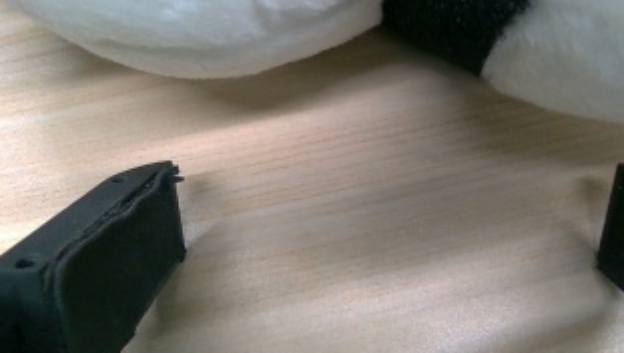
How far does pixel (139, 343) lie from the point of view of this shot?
9.8 cm
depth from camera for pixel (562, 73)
6.3 cm
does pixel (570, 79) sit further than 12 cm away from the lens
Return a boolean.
false
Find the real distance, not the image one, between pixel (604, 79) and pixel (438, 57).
6.1 cm
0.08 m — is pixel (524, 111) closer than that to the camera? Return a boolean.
false
